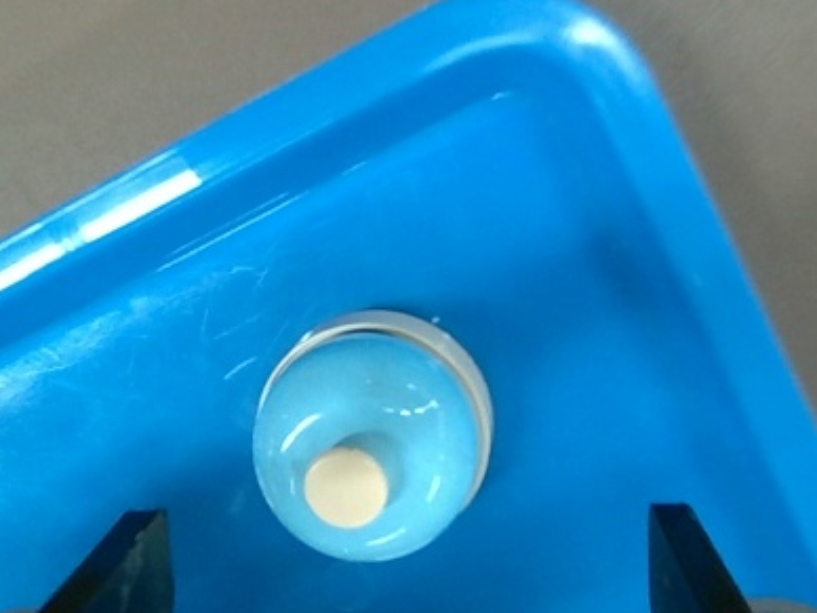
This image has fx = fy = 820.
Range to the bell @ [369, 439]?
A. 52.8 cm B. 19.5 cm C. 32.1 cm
B
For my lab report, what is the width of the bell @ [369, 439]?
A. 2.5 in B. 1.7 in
A
